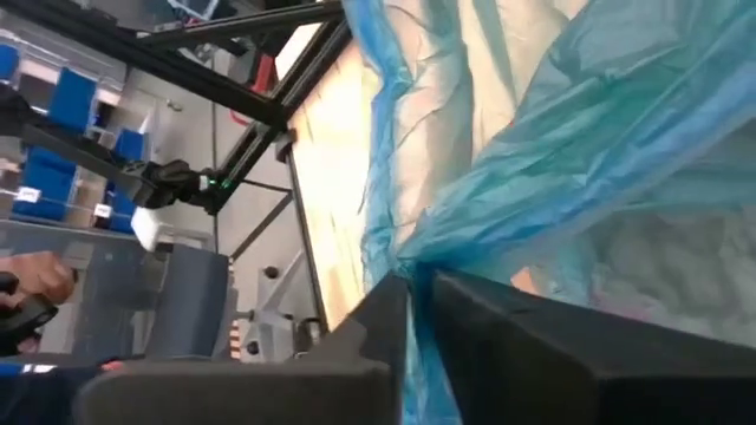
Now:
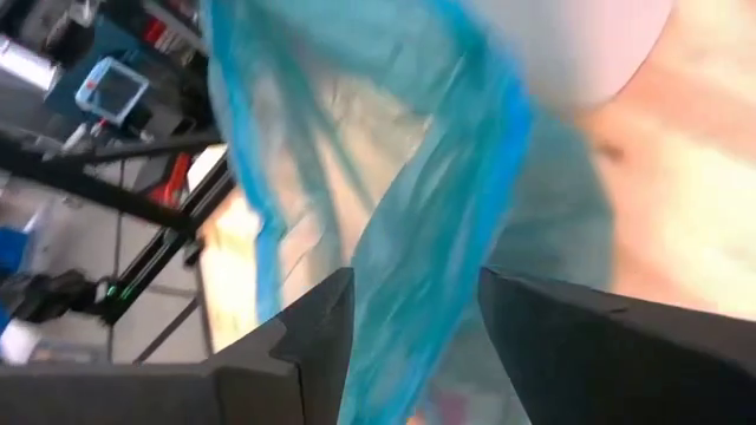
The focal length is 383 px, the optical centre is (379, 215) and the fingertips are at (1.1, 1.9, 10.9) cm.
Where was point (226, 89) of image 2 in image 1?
out of view
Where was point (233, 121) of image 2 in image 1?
out of view
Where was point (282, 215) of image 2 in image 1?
[405, 65]
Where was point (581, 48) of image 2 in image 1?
out of view
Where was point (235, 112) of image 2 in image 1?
out of view
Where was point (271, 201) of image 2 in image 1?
[392, 48]
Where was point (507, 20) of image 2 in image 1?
out of view
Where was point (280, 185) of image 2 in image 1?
[407, 23]
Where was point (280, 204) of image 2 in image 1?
[403, 52]
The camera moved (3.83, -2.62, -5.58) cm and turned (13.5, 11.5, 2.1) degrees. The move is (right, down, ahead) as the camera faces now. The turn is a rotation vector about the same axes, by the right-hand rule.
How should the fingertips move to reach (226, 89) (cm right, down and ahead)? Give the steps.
In image 1: out of view, so can't triangulate
Estimated depth ≈ 24.7 cm
Right of the camera = (x - centre x) × depth / focal length = (226 - 379) × 24.7 / 383 = -9.9 cm
Down from the camera = (y - centre y) × depth / focal length = (89 - 215) × 24.7 / 383 = -8.1 cm
Offset = (right, down, depth) - fingertips = (-9.9, -8.1, 24.7) - (1.1, 1.9, 10.9) = (-11.0, -10.0, 13.8) cm
If I closed now, would that point be between the fingertips? no
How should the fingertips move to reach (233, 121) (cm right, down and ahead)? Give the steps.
In image 1: out of view, so can't triangulate
Estimated depth ≈ 25.3 cm
Right of the camera = (x - centre x) × depth / focal length = (233 - 379) × 25.3 / 383 = -9.6 cm
Down from the camera = (y - centre y) × depth / focal length = (121 - 215) × 25.3 / 383 = -6.2 cm
Offset = (right, down, depth) - fingertips = (-9.6, -6.2, 25.3) - (1.1, 1.9, 10.9) = (-10.7, -8.1, 14.4) cm
If I closed now, would that point be between the fingertips? no
